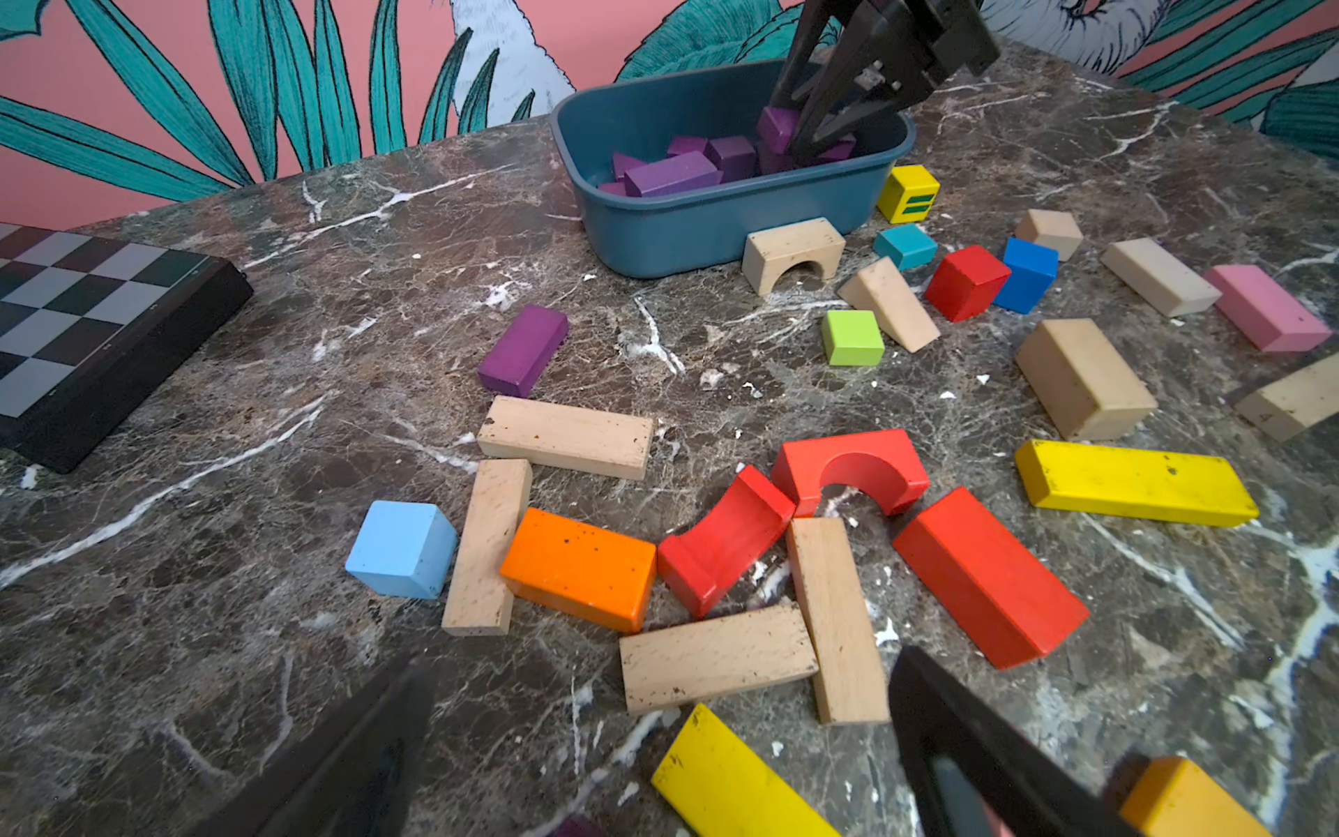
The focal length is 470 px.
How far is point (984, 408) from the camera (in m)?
0.268
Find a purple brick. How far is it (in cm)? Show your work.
Location: (685, 172)
Edges: (626, 185), (714, 166)
Apparent span = √((714 − 626)² + (185 − 166)²) = 90 px
Physical span ≈ 6.5 cm
Distance = focal length × physical span / apparent span = 470 × 6.5 / 90 = 33.9 cm
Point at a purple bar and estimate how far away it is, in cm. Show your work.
Location: (518, 358)
Edges: (496, 391), (549, 309)
Apparent span = √((549 − 496)² + (391 − 309)²) = 98 px
Physical span ≈ 6.1 cm
Distance = focal length × physical span / apparent span = 470 × 6.1 / 98 = 29.3 cm
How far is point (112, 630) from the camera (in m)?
0.205
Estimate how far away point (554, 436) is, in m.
0.244
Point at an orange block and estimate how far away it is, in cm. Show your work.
Location: (574, 568)
Edges: (509, 549), (650, 591)
Apparent span = √((650 − 509)² + (591 − 549)²) = 147 px
Physical span ≈ 6.0 cm
Distance = focal length × physical span / apparent span = 470 × 6.0 / 147 = 19.2 cm
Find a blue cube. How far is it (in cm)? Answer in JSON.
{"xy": [402, 553], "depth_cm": 19.3}
